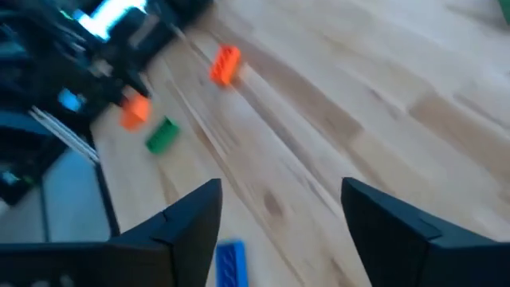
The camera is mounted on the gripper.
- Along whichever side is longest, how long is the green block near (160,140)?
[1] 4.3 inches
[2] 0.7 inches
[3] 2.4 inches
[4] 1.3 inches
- [3]
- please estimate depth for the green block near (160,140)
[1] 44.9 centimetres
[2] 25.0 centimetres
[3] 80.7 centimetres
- [1]
